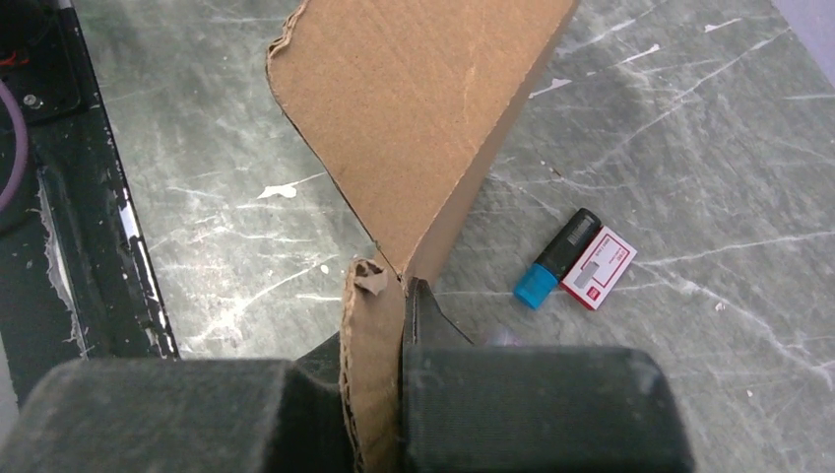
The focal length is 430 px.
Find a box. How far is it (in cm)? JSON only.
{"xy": [607, 256], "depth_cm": 37.8}
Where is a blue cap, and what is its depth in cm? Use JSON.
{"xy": [538, 283], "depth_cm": 36.9}
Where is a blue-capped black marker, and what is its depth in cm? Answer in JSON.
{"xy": [554, 261], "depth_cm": 37.4}
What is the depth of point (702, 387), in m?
0.371
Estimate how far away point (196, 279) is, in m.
0.363
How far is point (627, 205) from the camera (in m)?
0.408
